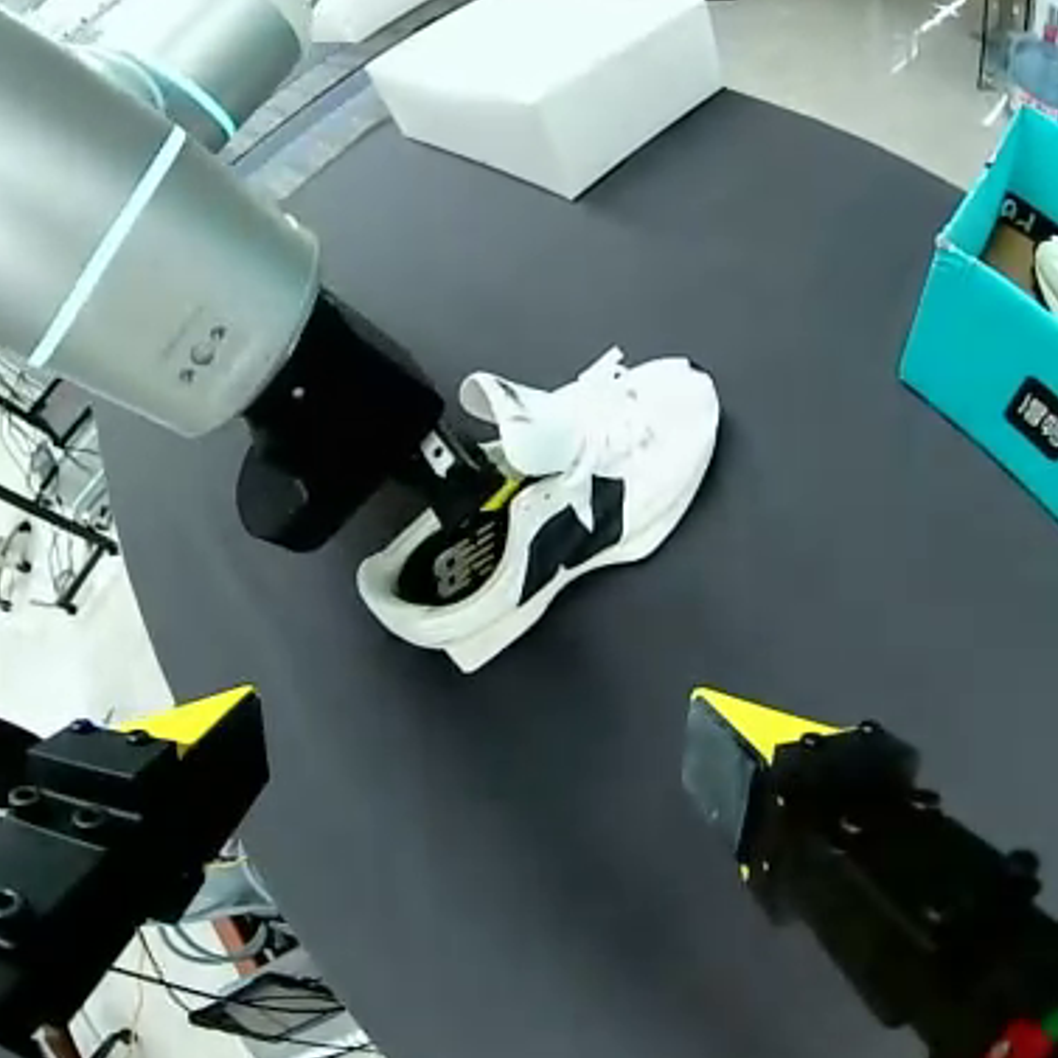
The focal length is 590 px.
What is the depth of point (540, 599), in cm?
39.4
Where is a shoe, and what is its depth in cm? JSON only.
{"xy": [607, 453], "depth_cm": 37.4}
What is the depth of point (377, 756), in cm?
42.6
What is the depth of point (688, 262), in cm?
51.0
